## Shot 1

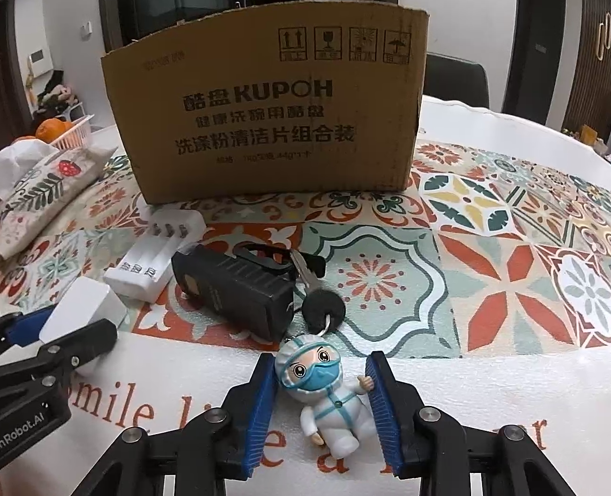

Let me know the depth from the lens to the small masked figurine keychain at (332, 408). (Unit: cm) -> 8.5
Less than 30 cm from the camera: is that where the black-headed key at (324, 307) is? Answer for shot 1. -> yes
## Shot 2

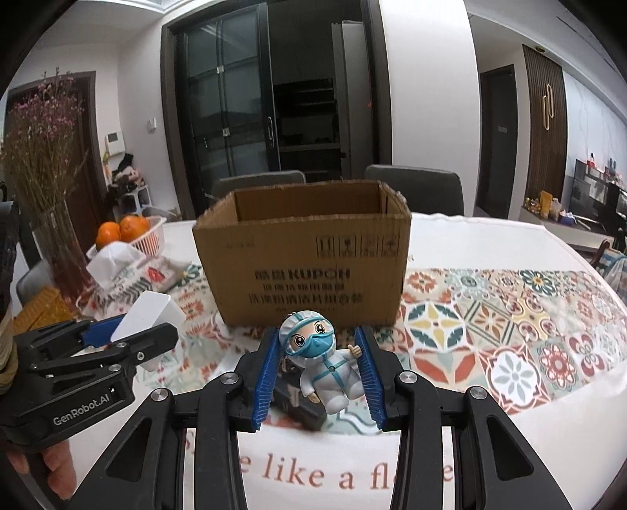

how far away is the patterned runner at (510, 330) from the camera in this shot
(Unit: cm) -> 25.2
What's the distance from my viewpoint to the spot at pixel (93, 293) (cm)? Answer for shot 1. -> 13.7
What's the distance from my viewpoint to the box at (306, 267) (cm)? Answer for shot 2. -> 24.8
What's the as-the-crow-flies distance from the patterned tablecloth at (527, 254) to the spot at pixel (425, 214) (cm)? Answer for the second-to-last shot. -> 8.7
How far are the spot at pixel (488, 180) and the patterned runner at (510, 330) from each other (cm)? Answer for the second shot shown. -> 358.9
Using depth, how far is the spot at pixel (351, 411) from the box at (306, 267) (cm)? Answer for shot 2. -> 15.2
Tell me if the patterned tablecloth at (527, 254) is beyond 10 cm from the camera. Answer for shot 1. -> yes
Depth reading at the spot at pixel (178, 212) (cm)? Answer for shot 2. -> 165.5
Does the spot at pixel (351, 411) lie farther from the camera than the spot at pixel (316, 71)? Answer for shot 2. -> no
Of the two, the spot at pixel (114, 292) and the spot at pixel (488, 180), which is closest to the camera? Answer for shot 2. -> spot at pixel (114, 292)
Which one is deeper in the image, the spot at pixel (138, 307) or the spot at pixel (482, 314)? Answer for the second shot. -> spot at pixel (482, 314)
